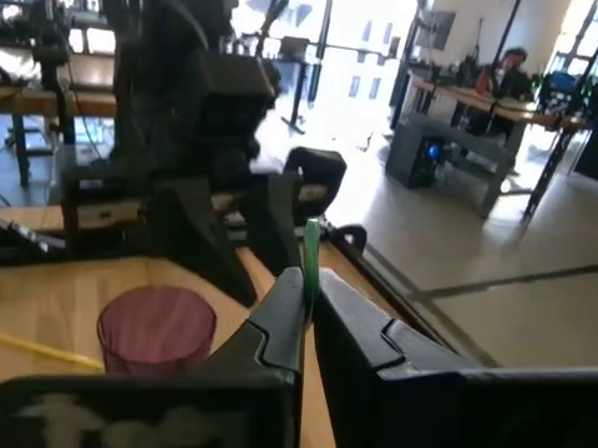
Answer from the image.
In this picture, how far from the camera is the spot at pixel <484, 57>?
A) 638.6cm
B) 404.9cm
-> B
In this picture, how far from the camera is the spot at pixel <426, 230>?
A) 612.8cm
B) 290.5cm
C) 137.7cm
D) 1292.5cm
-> B
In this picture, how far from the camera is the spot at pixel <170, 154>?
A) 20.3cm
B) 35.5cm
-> A
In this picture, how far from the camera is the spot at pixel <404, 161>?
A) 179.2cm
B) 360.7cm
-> B
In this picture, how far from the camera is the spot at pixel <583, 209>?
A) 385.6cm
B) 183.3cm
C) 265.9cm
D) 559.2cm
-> A
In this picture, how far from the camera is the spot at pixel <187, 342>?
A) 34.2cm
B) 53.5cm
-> A
